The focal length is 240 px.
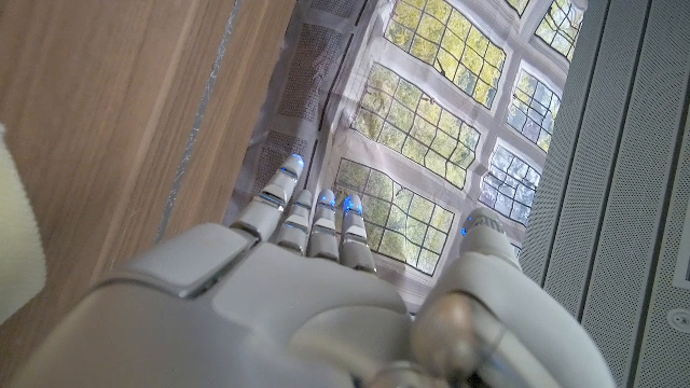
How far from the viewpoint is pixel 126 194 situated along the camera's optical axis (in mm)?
210

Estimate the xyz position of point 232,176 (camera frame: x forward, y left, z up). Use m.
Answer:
(0.499, 0.244, 0.051)

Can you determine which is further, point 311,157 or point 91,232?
point 311,157

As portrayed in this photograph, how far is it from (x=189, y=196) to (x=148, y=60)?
0.592 ft

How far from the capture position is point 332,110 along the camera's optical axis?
54.2cm

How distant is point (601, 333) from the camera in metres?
1.04

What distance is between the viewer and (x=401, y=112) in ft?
1.87

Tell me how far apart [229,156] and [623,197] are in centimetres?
165.0

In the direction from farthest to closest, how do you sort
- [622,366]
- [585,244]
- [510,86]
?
[585,244] → [622,366] → [510,86]

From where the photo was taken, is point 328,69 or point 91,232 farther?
point 328,69

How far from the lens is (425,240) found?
1.999 ft

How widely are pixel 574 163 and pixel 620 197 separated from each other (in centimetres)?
30.6

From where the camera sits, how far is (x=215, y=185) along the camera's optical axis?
0.42 metres

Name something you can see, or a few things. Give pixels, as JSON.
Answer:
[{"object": "sponge", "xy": [16, 248]}]

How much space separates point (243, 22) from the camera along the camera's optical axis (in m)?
0.33

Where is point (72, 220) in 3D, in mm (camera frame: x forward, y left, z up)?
(166, 192, -12)

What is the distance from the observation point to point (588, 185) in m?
1.27

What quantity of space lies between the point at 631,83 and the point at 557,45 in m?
1.00
